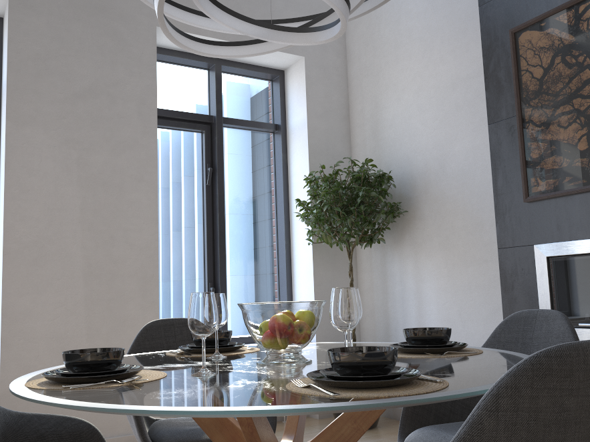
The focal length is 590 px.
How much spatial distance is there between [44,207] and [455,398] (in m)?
3.33

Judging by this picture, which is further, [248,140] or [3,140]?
[248,140]

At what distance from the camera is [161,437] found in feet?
7.21

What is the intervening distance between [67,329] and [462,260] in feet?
8.73

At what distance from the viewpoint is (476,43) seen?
404cm

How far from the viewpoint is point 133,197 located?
13.6 ft

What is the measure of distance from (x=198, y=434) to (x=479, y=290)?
7.76 feet

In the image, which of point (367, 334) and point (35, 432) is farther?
point (367, 334)

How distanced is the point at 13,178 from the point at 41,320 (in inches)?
36.2

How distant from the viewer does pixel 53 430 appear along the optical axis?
175 centimetres

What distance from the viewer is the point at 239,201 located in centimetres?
509

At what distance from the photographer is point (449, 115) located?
4223mm

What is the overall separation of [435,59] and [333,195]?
125 centimetres

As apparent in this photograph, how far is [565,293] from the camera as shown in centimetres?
307

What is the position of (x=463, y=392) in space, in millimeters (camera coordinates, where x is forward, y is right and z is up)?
(1180, 334, -340)

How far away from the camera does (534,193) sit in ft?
10.6

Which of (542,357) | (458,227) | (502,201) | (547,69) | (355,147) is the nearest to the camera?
(542,357)

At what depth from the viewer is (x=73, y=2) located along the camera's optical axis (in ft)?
13.4

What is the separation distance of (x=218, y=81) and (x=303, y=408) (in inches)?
168

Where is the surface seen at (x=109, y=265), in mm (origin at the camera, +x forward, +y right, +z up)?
(3991, -1257, -301)

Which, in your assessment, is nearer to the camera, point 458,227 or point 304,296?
point 458,227

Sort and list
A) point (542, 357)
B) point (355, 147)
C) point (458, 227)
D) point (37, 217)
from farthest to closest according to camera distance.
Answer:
point (355, 147), point (458, 227), point (37, 217), point (542, 357)

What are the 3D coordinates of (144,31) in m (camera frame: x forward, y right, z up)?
(4.34, -1.10, 1.40)
